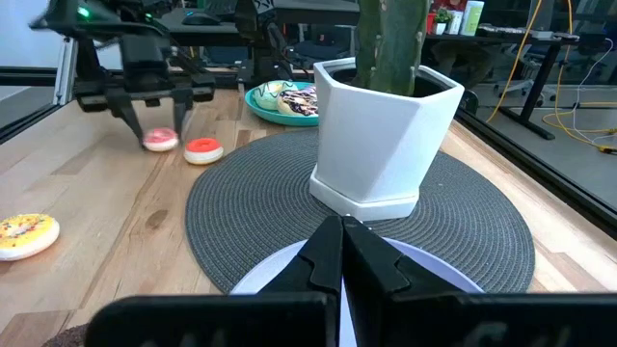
the yellow donut near (29, 230) forward separation from the fingertips along the approach axis ... 14 cm
gripper line-up move for the yellow donut near (29, 230) ... left by 26 cm and down by 9 cm
